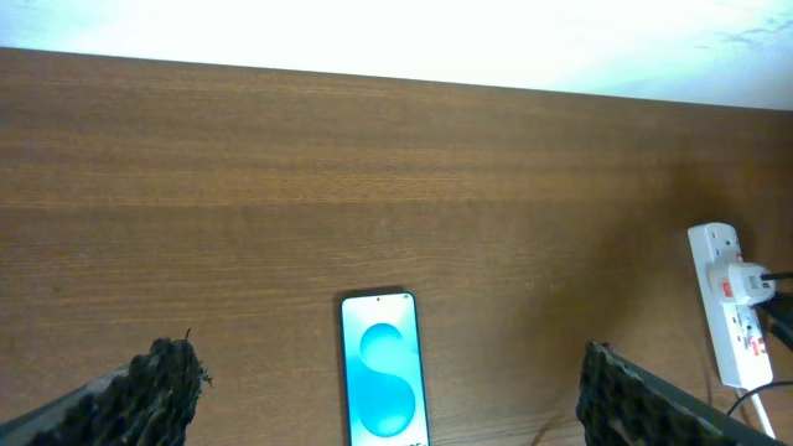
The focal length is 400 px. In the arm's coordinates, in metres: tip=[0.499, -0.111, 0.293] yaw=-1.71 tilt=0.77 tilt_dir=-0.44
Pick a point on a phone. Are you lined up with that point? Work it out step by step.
Phone: at (384, 377)
Where the gripper would land if lowered straight down: (304, 343)
Gap right in the picture ~ 0.076 m
Gap up in the picture ~ -0.030 m
Picture right, in the arm's axes = (cos(yaw), sin(yaw)) = (cos(-1.71), sin(-1.71)) = (-0.139, -0.990)
Picture up, in the arm's axes = (-sin(yaw), cos(yaw)) = (0.990, -0.139)
Move = gap right * picture right + gap up * picture up = 0.076 * (-0.139, -0.990) + (-0.030) * (0.990, -0.139) = (-0.040, -0.071) m
Target = tip + move = (0.499, -0.111) + (-0.040, -0.071) = (0.459, -0.182) m
Length of the move = sqrt((-0.040)**2 + (-0.071)**2) = 0.081 m
Lined up (within 0.02 m)? 0.081 >= 0.02, so no
